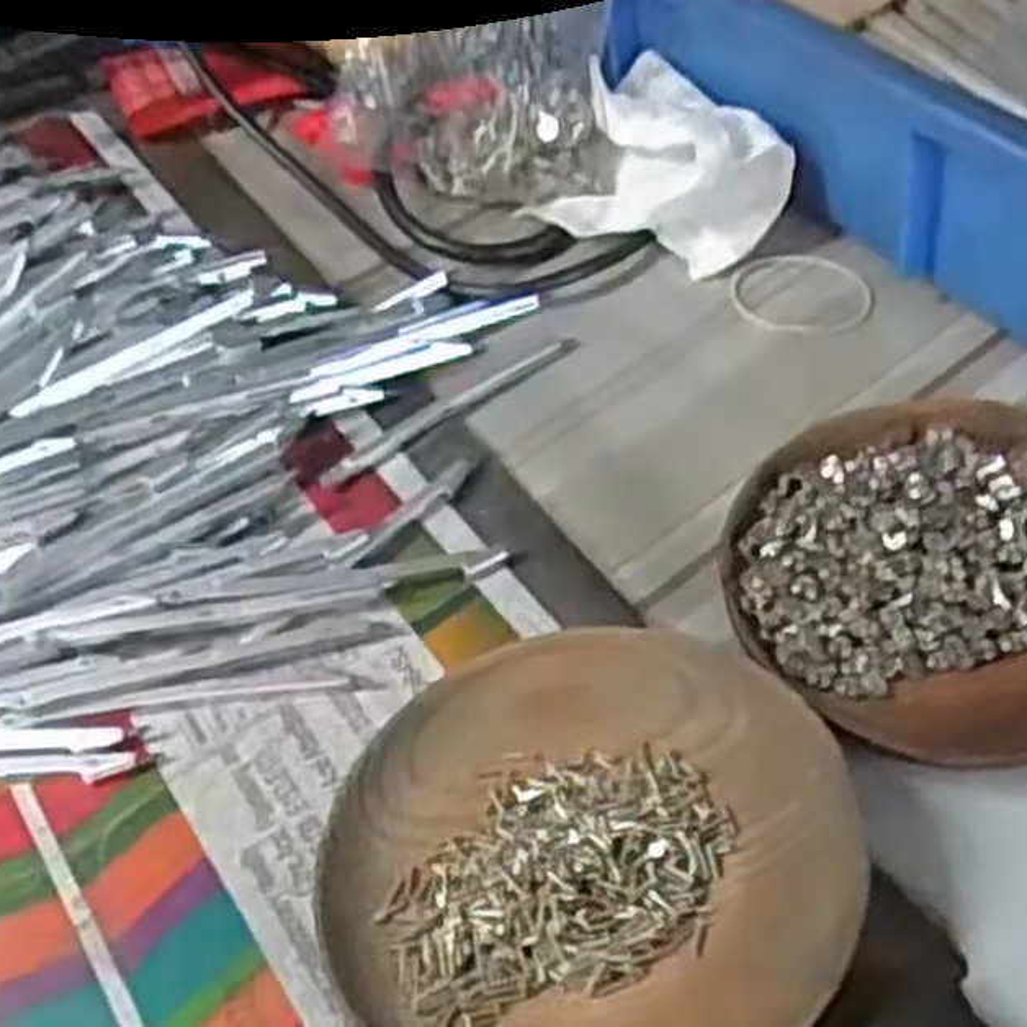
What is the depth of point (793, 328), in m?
0.43
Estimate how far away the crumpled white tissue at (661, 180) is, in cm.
44.7
